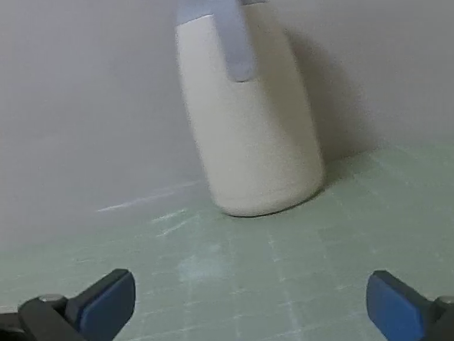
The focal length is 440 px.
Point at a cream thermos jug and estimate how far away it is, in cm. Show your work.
Position in the image: (267, 135)
Edges: (184, 99), (297, 66)
Span in pixels = √((297 − 184)² + (99 − 66)²) = 118 px
Actual span ≈ 11.9 cm
Depth = focal length × actual span ÷ span in pixels = 440 × 11.9 ÷ 118 = 44.4 cm
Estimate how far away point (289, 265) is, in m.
0.332
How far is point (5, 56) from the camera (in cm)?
51.3
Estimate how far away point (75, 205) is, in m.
0.567
